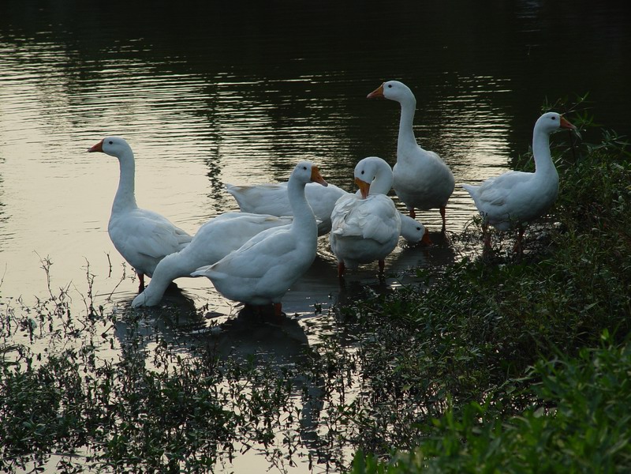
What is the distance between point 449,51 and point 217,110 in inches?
419

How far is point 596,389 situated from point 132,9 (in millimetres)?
60364

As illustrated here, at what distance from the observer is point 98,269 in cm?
1886

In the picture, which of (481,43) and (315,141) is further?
(481,43)

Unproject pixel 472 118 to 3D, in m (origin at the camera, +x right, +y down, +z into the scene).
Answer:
(2.88, -2.16, 30.78)

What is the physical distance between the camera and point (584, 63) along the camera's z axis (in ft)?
127

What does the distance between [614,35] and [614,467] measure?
134ft

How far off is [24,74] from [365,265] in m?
28.0

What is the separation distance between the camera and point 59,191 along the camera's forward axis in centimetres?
2570

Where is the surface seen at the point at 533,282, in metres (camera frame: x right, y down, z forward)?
(1.63, 0.34, 12.62)

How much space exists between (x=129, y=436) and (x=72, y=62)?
3717 cm

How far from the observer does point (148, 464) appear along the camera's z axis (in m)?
10.7

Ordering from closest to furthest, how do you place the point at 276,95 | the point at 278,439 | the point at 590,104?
the point at 278,439
the point at 590,104
the point at 276,95

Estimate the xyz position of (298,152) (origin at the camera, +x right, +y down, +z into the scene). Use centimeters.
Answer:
(-28, -140, 2772)

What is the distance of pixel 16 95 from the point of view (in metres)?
40.6

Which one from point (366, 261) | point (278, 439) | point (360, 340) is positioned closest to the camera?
point (278, 439)

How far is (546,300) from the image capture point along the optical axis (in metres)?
11.8

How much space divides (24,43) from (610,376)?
49701 millimetres

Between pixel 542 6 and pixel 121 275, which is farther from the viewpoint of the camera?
pixel 542 6

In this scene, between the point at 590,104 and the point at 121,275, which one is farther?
the point at 590,104

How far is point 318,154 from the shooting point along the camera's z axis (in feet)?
88.9

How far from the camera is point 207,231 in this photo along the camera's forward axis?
55.5 feet

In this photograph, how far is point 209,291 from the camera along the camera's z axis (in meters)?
17.8
